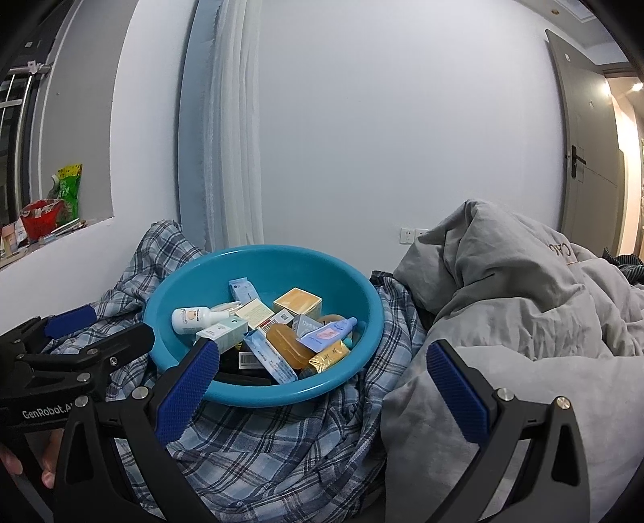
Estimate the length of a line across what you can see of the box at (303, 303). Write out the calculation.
True size: about 7.0 cm
Edge pixels: (279, 298), (321, 307)
Size in pixels = sqrt((321 - 279)^2 + (307 - 298)^2) = 43 px
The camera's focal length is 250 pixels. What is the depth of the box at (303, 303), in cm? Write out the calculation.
Distance from the camera = focal length * true size / size in pixels = 250 * 7.0 / 43 = 40.7 cm
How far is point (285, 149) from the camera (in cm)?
123.5
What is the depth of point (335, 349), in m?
0.27
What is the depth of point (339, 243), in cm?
141.9
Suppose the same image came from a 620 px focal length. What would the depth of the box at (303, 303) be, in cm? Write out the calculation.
Distance from the camera = focal length * true size / size in pixels = 620 * 7.0 / 43 = 100.9 cm
